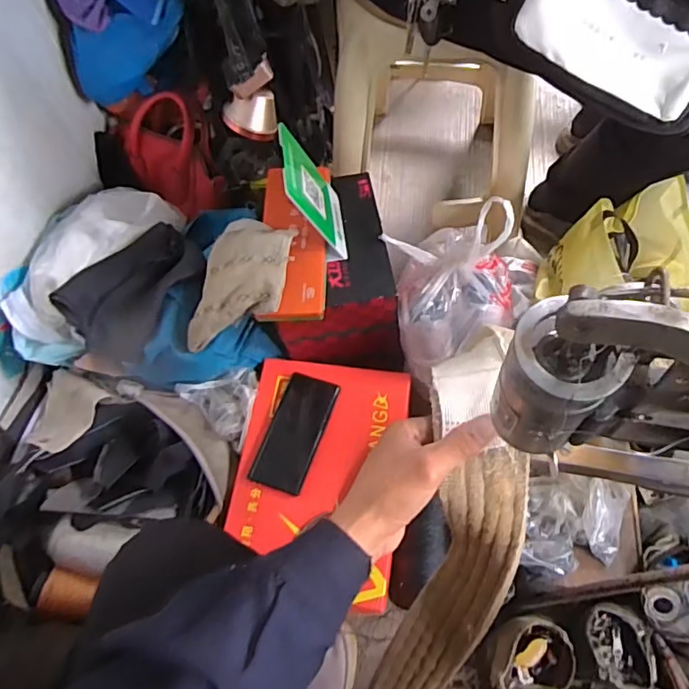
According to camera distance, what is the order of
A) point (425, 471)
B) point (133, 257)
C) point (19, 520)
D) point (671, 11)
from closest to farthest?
point (425, 471)
point (671, 11)
point (19, 520)
point (133, 257)

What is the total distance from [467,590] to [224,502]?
1.135ft

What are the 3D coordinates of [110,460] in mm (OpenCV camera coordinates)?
(-295, 148, 732)

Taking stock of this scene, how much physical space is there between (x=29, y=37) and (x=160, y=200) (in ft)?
0.85

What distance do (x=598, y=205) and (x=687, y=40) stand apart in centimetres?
25.6

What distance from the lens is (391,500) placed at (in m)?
0.38

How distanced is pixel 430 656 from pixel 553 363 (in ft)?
1.24

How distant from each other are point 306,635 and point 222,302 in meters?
0.43

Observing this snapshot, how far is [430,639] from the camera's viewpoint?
1.716 ft

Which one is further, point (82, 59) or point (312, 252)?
point (82, 59)

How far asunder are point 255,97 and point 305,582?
2.142ft

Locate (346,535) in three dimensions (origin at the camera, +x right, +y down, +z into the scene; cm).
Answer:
(0.2, 13.2, 38.1)

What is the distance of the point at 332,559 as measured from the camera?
14.64 inches

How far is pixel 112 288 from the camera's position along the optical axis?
0.77m

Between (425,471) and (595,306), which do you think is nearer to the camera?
(595,306)

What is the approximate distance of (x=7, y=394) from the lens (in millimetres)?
772

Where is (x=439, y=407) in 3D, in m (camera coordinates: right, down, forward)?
(0.075, 0.050, 0.429)

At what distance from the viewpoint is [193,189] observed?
0.94m

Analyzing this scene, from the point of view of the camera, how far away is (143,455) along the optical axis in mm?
737

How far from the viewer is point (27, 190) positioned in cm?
81.3

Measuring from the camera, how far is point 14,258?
0.80 metres

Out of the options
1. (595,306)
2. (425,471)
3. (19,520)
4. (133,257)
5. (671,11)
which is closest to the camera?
(595,306)

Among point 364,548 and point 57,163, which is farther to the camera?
point 57,163
